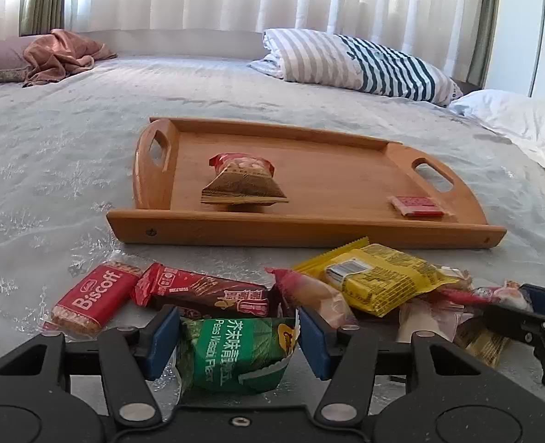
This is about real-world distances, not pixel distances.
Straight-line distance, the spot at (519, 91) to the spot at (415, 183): 144.6 cm.
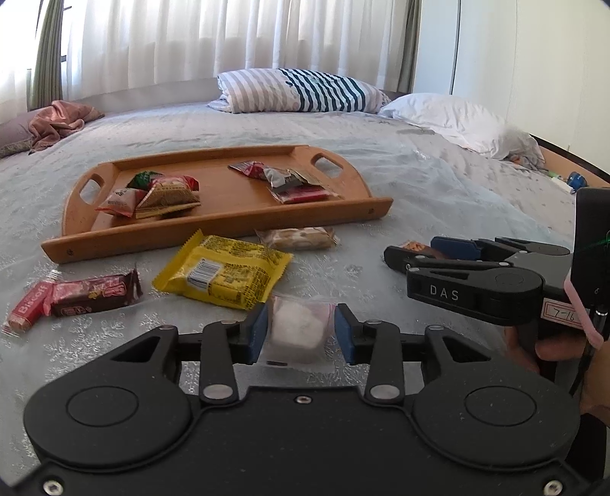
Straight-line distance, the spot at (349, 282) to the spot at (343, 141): 53.4 cm.
